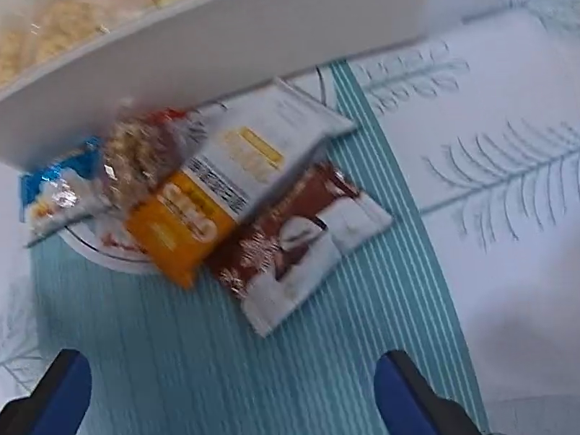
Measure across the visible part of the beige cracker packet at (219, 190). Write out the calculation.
True span ≈ 11.8 cm
Opposite edges: (151, 257), (314, 100)
Span in pixels = √((314 − 151)² + (257 − 100)²) = 226 px
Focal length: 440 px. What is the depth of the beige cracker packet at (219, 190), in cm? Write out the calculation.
Distance from the camera = focal length × true span / span in pixels = 440 × 11.8 / 226 = 23.0 cm
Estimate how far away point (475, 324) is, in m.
0.183
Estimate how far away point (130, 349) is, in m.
0.228
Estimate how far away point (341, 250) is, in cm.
20.4
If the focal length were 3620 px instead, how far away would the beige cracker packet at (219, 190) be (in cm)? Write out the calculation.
Distance from the camera = focal length × true span / span in pixels = 3620 × 11.8 / 226 = 189.0 cm
